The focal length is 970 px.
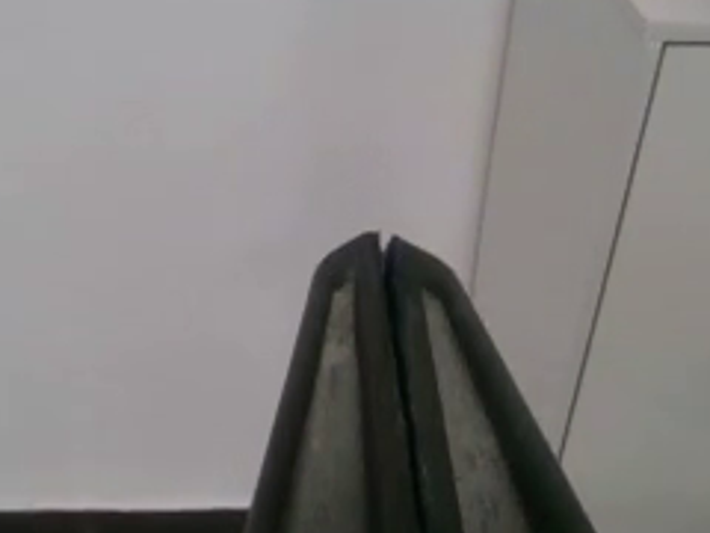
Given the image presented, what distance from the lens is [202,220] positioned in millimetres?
711

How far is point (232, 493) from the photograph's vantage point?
884 mm

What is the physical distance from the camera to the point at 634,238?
450 mm

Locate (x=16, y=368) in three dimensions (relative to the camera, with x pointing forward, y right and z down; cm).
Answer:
(78.2, -28.0, 8.4)

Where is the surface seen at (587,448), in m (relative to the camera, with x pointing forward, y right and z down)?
(0.537, 0.128, 0.101)

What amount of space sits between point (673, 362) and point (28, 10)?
44.2 cm

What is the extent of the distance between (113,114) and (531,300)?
306mm

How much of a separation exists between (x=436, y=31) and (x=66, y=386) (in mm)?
418

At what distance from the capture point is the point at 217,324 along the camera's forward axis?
30.31 inches

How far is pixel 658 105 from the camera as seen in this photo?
41.0 cm

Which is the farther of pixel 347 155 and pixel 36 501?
pixel 36 501

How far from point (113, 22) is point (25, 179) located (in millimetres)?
137

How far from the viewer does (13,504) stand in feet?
2.88

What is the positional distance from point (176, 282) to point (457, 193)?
0.735ft

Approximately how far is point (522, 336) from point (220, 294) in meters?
0.26

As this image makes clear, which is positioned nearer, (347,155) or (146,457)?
(347,155)

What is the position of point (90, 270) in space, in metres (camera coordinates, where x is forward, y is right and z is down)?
(0.730, -0.202, 0.004)

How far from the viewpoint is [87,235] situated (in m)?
0.71

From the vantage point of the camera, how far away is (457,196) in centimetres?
71.5

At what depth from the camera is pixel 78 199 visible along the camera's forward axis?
2.274 ft
